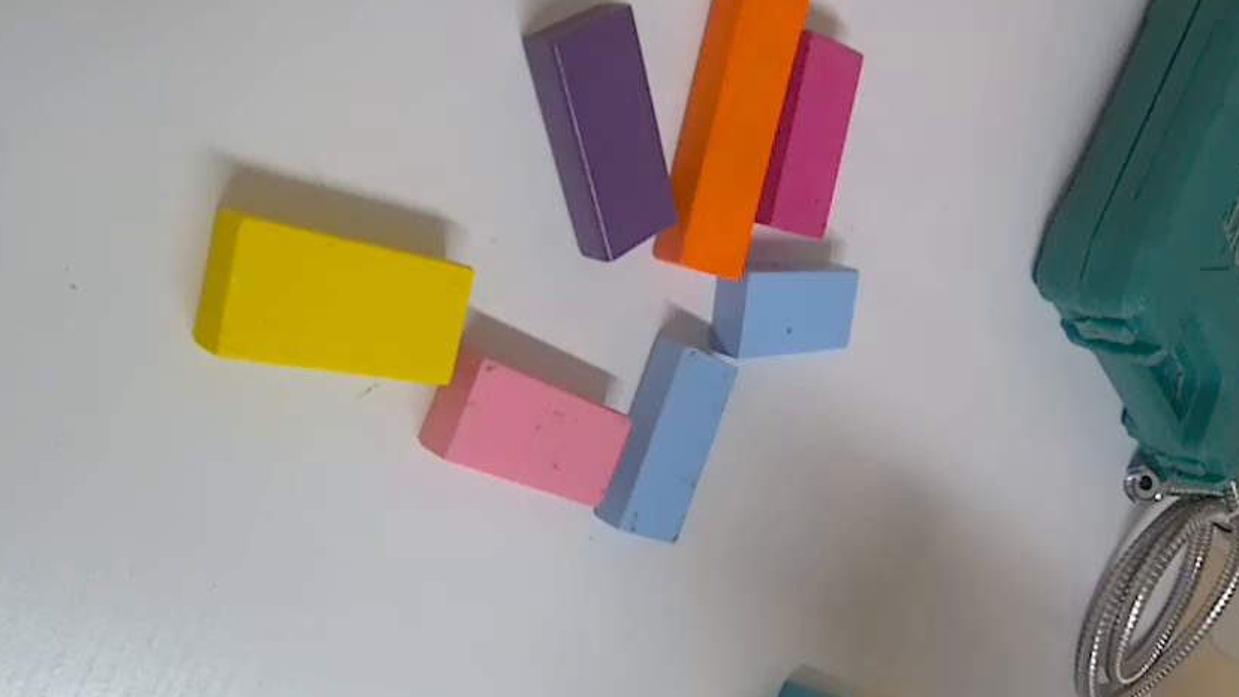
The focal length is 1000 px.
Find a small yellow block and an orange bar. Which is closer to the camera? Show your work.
Small yellow block: pixel (311, 299), depth ~ 23.0 cm
Orange bar: pixel (759, 0), depth ~ 30.0 cm
Compare the depths: 23.0 < 30.0
Answer: small yellow block
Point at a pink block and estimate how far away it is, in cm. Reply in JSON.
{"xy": [511, 424], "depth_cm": 27.7}
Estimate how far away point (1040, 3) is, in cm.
42.8
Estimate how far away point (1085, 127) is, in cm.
48.0
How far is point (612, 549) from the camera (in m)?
0.33
